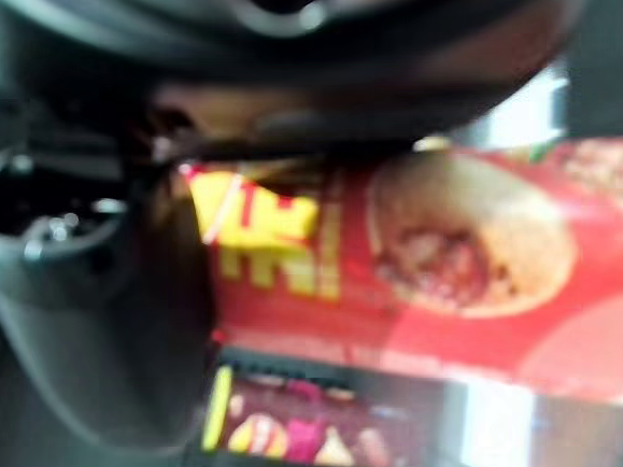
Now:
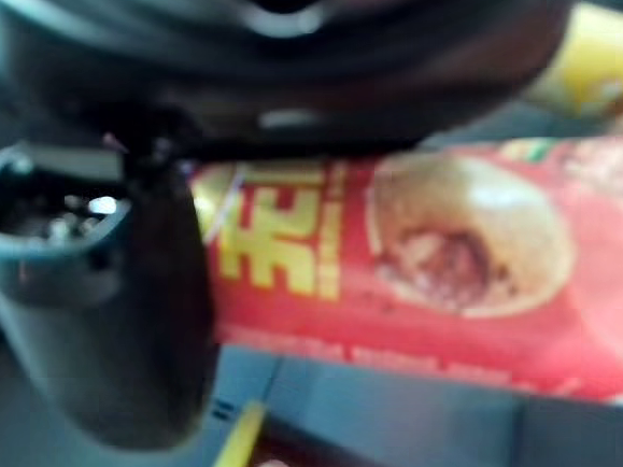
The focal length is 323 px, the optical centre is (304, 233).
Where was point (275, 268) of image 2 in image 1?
moved
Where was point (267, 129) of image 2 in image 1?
on the gripper
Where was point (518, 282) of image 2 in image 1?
moved
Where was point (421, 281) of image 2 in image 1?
moved
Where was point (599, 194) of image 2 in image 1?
moved
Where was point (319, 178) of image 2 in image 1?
moved
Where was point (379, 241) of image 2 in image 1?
moved
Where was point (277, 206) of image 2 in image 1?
moved
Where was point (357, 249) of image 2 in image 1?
moved
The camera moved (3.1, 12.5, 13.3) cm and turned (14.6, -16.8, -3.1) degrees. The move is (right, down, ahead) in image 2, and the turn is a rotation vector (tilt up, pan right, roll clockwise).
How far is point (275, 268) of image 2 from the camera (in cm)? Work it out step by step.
Same point in image 1: it moved, so can't triangulate
Estimated depth ≈ 7.1 cm
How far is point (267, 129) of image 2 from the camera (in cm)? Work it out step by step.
Same point in image 1: it moves with the camera, so can't triangulate
Estimated depth ≈ 5.4 cm
